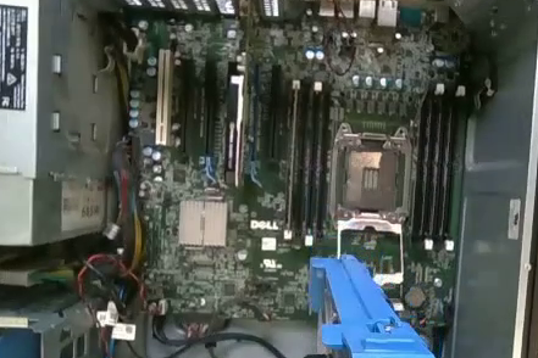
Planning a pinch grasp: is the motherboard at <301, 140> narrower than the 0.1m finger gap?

No.

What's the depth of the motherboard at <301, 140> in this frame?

0.466m.

